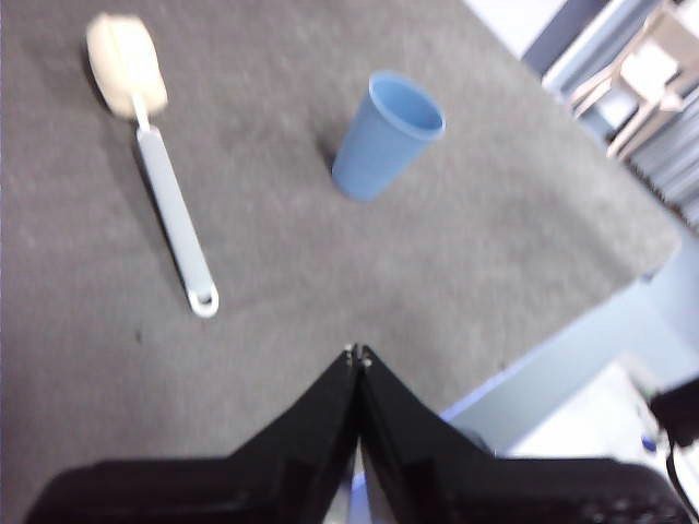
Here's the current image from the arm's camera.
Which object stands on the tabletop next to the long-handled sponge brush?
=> a blue cup
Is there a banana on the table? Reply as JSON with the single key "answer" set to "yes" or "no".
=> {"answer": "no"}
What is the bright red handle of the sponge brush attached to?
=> The handle is light grey, not red; it's attached to a cream sponge head.
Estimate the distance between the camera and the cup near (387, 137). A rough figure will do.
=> 18 inches
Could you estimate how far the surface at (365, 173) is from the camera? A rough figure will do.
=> 19 inches
